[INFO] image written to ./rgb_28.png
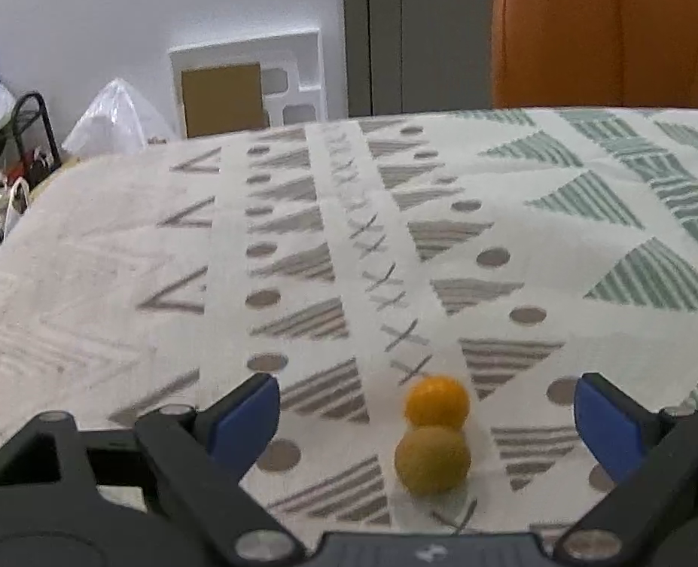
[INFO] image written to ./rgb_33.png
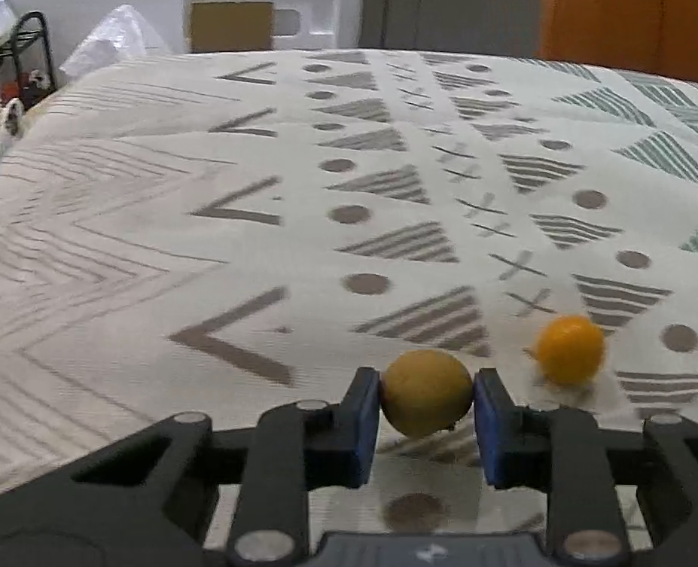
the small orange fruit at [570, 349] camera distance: 18.3 centimetres
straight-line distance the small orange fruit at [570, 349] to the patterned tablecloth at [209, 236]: 15.8 centimetres
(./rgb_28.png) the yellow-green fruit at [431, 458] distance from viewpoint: 19.3 centimetres
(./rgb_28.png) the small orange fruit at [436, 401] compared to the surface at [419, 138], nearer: the small orange fruit at [436, 401]
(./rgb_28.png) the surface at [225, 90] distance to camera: 158.0 centimetres
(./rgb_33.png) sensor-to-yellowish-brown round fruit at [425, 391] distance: 14.4 centimetres
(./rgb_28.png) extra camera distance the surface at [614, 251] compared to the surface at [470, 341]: 4.1 centimetres
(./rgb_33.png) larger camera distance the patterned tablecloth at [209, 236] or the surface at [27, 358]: the patterned tablecloth at [209, 236]
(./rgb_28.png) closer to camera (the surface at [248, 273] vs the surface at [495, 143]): the surface at [248, 273]
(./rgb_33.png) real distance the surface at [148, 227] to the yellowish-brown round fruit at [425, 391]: 16.5 centimetres
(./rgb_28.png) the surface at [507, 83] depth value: 62.0 centimetres
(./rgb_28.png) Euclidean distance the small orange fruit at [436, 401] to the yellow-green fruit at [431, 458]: 2.6 centimetres
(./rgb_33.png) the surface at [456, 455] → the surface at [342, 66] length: 32.1 centimetres
